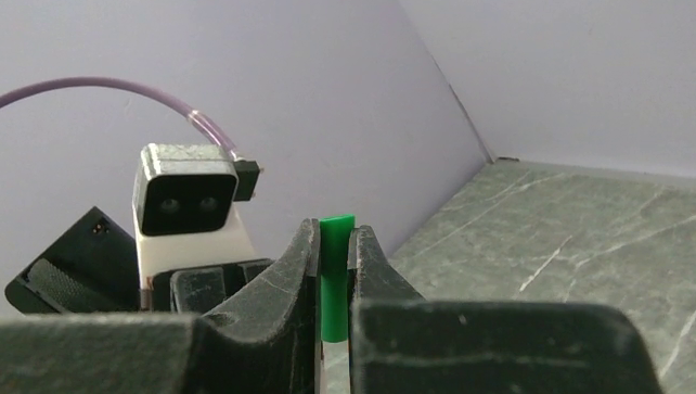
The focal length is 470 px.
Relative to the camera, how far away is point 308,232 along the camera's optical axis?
134mm

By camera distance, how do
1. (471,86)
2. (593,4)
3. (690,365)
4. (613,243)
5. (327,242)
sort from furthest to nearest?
(471,86) → (613,243) → (593,4) → (690,365) → (327,242)

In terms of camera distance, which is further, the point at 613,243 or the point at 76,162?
the point at 76,162

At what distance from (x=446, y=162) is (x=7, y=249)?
27.43 inches

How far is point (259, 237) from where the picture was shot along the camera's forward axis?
2.491 ft

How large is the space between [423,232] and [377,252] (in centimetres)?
73.9

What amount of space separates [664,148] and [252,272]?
1.948 feet

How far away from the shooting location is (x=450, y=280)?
0.692 metres

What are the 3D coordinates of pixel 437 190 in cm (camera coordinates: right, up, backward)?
(17.0, 1.3, -88.9)

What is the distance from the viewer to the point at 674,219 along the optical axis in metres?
0.539

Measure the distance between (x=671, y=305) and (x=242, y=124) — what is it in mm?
594

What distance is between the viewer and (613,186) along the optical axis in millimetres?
646

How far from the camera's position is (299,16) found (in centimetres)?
73.6

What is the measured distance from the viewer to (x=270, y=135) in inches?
29.24

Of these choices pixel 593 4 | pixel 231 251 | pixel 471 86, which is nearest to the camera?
pixel 231 251

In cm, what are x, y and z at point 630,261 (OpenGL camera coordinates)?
(32.5, -7.3, -53.1)

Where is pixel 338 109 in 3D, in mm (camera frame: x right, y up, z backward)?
(-15, 147, -784)

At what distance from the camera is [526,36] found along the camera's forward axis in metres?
0.642

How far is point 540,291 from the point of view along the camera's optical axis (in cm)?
57.7

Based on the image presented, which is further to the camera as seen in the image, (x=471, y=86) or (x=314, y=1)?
(x=471, y=86)

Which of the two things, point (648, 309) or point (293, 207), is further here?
point (293, 207)

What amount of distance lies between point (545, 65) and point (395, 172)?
310 millimetres
